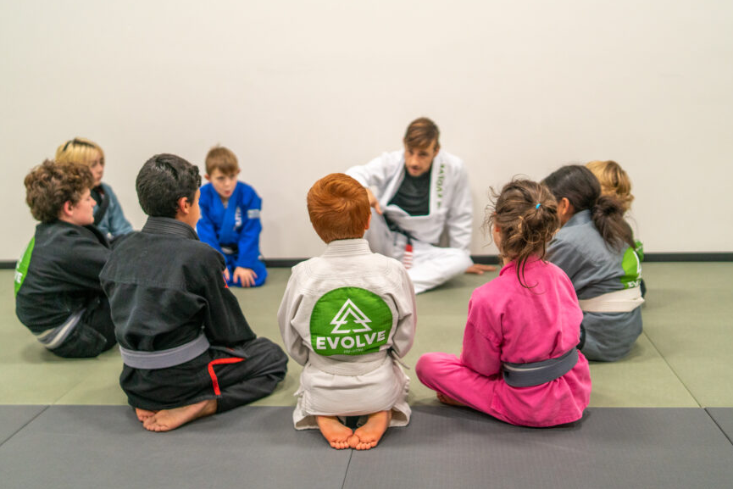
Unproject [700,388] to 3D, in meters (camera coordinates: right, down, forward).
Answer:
(1.35, 0.58, 2.42)

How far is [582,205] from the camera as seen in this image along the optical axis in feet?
8.72

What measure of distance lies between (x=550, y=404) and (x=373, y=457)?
2.15ft

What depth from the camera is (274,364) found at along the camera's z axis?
2.55 meters

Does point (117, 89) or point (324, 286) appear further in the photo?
point (117, 89)

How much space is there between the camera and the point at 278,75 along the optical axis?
13.0 feet

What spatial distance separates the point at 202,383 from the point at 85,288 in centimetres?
95

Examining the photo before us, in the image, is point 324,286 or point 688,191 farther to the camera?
point 688,191

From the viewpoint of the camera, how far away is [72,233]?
2.81m

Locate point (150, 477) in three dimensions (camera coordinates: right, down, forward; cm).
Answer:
(-72, 78, 202)

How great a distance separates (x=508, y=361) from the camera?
2.16 metres

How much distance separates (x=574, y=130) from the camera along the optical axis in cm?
389

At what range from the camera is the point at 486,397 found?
7.43 ft

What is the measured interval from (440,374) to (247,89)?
98.8 inches

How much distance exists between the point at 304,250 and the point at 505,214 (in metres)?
2.42

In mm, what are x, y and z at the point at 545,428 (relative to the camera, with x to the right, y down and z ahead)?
(655, 673, 2204)

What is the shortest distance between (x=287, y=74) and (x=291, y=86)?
0.08 metres

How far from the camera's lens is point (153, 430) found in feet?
7.52

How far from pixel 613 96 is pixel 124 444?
3372 millimetres

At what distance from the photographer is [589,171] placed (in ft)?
8.74

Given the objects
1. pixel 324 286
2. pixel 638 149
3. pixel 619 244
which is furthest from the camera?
pixel 638 149

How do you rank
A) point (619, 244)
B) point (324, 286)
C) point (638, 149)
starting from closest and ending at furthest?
point (324, 286), point (619, 244), point (638, 149)

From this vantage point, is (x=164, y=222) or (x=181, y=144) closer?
(x=164, y=222)
